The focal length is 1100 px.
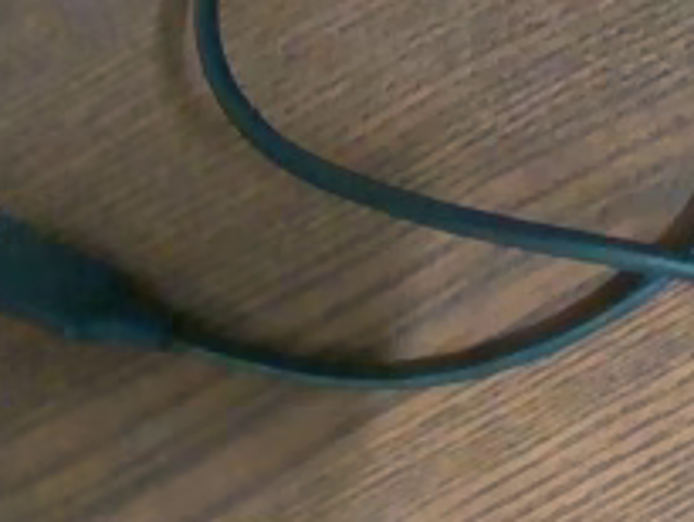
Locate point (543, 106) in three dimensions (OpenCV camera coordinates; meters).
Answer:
(0.035, -0.027, 0.191)

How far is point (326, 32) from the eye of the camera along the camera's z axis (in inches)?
7.99

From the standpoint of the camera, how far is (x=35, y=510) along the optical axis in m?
0.212

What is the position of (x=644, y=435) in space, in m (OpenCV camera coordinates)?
(0.050, 0.030, 0.183)

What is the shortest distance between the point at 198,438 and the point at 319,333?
2.8 centimetres

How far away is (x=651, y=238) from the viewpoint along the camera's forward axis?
0.604 ft

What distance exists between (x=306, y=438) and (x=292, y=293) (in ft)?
0.084

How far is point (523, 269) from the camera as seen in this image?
0.624 ft

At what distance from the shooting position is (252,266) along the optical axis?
0.670ft

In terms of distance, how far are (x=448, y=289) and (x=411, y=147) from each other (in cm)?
2.6

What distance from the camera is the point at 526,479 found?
188mm

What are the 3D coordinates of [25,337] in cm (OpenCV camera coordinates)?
(-5.6, 1.3, 21.5)

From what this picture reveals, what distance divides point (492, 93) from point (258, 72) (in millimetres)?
43

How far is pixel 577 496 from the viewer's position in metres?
0.185

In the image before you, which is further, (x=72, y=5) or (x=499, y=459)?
(x=72, y=5)

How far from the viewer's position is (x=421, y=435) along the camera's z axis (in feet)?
0.636

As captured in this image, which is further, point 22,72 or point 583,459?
point 22,72

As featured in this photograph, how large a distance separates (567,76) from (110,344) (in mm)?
92

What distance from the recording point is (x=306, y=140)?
203 millimetres

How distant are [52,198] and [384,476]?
7.9 centimetres

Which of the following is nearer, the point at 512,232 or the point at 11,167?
the point at 512,232
